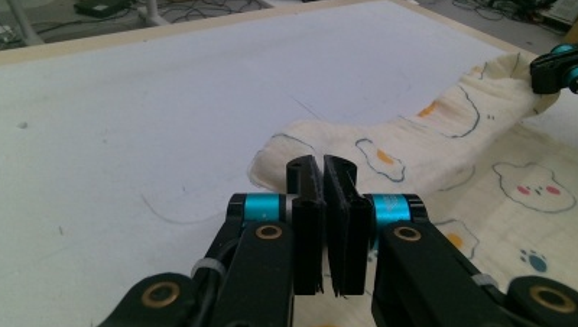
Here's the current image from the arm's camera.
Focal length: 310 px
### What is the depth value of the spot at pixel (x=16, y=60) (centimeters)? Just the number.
27.0

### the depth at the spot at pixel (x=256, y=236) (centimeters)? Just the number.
6.8

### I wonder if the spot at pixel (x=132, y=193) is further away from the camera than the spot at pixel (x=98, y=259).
Yep.

